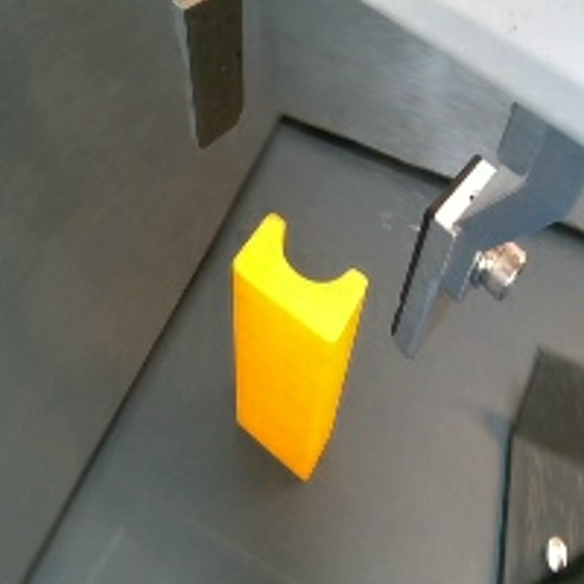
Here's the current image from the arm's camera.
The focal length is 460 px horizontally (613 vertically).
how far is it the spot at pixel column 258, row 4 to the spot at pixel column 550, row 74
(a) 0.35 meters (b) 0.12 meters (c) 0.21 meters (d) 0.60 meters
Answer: a
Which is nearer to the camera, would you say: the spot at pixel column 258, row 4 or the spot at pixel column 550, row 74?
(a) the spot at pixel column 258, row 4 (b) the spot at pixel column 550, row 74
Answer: b
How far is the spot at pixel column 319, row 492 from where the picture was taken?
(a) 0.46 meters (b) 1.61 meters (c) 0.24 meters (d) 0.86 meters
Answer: c
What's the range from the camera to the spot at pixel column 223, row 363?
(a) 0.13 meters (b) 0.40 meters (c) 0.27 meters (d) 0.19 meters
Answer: c
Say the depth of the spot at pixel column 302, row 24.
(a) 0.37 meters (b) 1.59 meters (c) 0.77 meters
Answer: a
